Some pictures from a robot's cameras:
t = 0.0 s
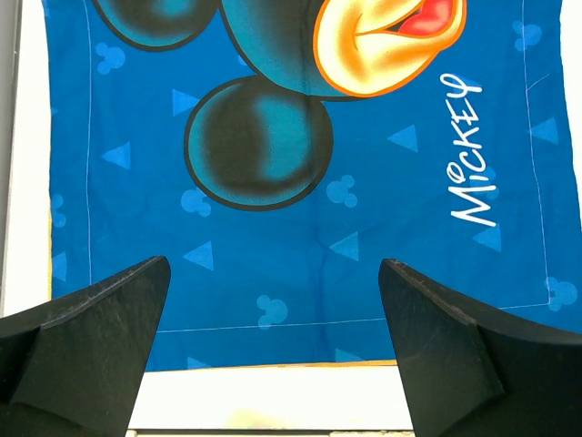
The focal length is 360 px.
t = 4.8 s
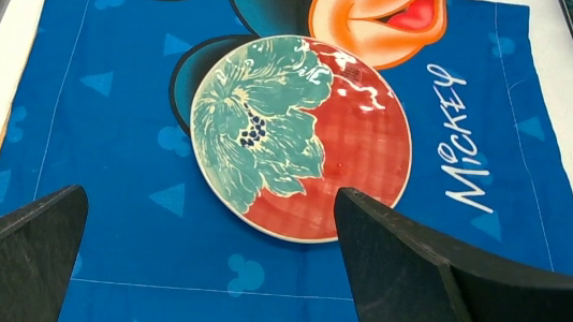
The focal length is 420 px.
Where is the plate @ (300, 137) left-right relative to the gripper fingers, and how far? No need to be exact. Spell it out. Eight centimetres to the right
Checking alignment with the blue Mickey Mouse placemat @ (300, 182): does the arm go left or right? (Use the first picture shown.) Right
